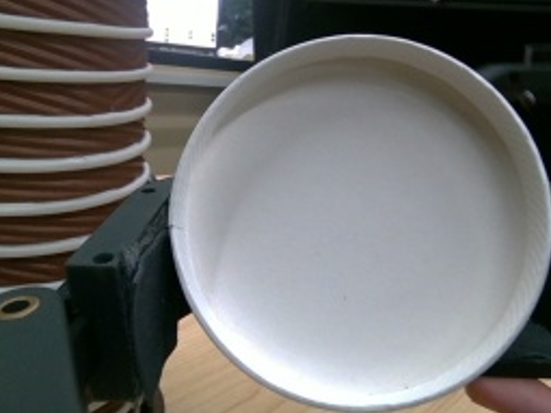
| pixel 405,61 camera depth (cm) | 9 |
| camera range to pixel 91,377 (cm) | 8 |
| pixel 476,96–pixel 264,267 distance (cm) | 5 |
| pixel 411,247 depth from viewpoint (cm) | 9 |
